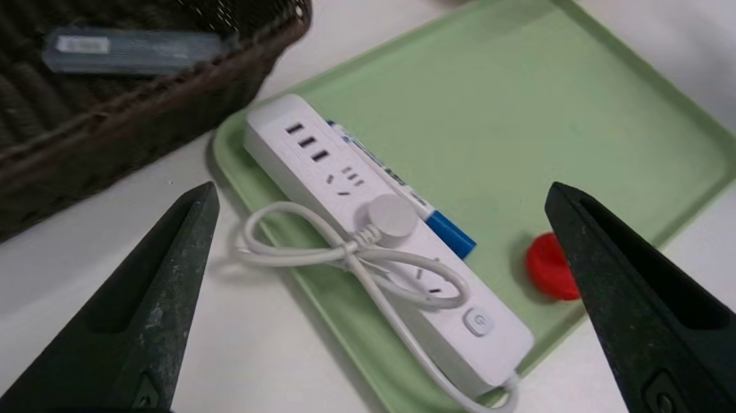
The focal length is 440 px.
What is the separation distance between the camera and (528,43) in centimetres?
42.0

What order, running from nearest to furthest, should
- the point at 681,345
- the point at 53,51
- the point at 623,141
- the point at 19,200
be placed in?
the point at 681,345 < the point at 19,200 < the point at 53,51 < the point at 623,141

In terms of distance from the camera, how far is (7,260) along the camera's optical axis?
0.269 meters

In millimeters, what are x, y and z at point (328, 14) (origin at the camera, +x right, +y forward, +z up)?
(-37, 408, 179)

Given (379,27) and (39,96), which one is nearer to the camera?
(39,96)

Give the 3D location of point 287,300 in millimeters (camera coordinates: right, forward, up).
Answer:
(-53, 286, -62)

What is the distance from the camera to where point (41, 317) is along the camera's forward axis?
0.847ft

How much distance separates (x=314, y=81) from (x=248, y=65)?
101mm

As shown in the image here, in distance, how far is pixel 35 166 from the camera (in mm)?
201

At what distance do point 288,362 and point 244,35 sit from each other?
23.9 centimetres

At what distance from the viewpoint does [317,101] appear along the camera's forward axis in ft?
1.160

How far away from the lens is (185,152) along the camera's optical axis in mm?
320

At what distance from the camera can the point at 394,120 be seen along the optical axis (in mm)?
358

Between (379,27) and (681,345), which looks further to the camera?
(379,27)

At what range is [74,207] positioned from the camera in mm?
290

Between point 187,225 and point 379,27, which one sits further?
point 379,27

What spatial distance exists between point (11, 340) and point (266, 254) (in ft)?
0.533

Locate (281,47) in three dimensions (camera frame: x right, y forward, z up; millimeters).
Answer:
(-52, 262, 96)

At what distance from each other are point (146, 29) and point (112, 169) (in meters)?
0.144

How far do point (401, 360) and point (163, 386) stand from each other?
216 mm

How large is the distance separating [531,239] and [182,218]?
0.283 metres

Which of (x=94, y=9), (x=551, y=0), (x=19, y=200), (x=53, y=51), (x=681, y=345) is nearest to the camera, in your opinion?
(x=681, y=345)

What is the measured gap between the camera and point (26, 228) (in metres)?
0.276
